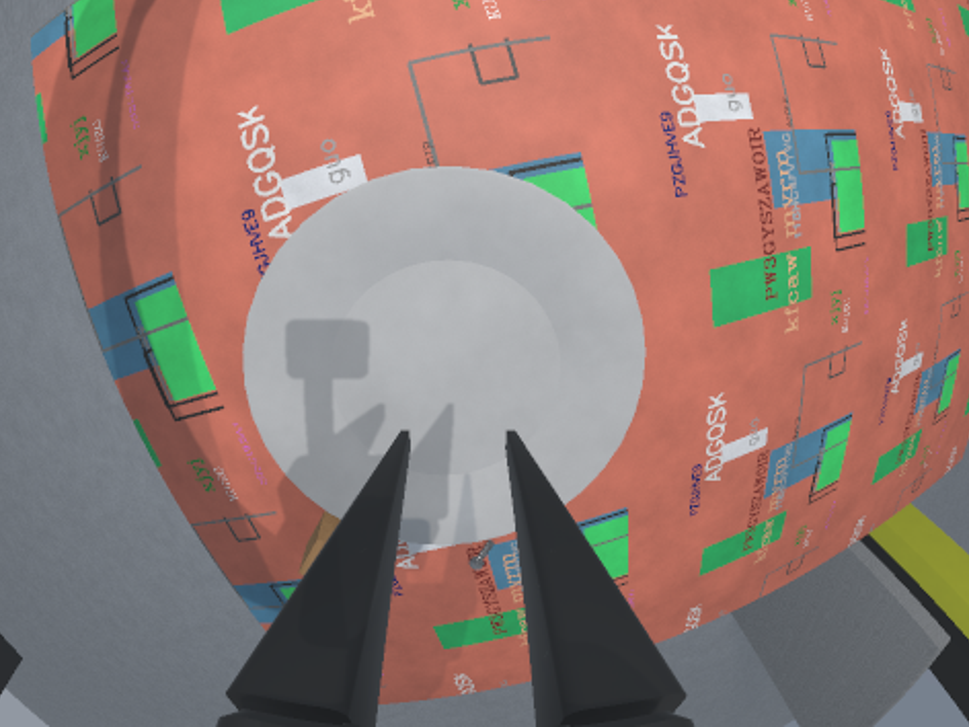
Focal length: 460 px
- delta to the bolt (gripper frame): right: 22 millimeters / down: 185 millimeters / forward: 104 millimeters
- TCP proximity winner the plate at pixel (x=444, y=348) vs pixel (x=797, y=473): the plate
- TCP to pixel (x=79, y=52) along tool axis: 113 millimeters
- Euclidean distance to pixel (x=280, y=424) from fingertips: 161 millimeters
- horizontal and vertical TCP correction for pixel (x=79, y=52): left: 280 millimeters / up: 232 millimeters
